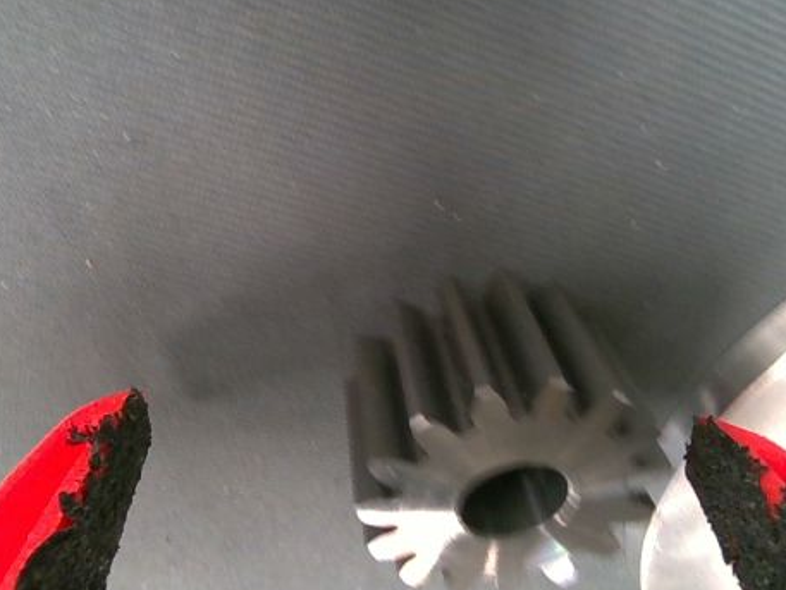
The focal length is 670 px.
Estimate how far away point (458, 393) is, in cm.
8.2
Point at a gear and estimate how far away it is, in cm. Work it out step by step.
Pixel: (503, 441)
Opposite edges: (350, 441), (657, 422)
Span in the image = √((657 - 350)² + (441 - 422)²) = 308 px
True span ≈ 3.8 cm
Distance from the camera = focal length · true span / span in the image = 670 · 3.8 / 308 = 8.3 cm
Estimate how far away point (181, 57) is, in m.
0.07
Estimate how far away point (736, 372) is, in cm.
10.5
